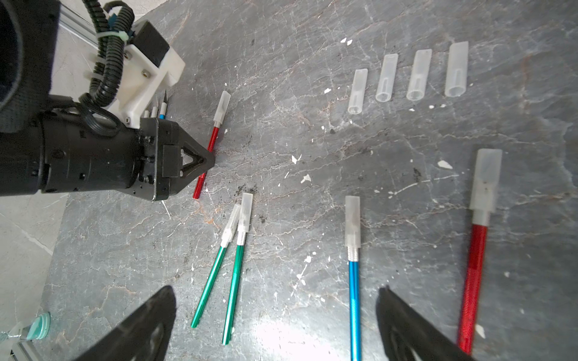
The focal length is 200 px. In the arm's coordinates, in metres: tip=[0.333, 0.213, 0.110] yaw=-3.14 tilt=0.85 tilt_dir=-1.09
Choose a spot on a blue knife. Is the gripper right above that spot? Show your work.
Blue knife: pixel (354, 281)
Where the gripper would land: (330, 270)
Gap right in the image ~ 0.021 m
Gap up in the image ~ -0.006 m
Image right, in the arm's axes = (cos(yaw), sin(yaw)) = (cos(-3.14), sin(-3.14)) = (-1.000, -0.002)
Image up, in the arm's axes = (-sin(yaw), cos(yaw)) = (0.002, -1.000)
Move = gap right * image right + gap up * image up = 0.021 * (-1.000, -0.002) + (-0.006) * (0.002, -1.000) = (-0.021, 0.006) m
Target = tip + move = (0.333, 0.213) + (-0.021, 0.006) = (0.312, 0.219) m
Distance to move = sqrt((-0.021)**2 + 0.006**2) = 0.022 m
Lined up (within 0.02 m)? 0.022 >= 0.02, so no
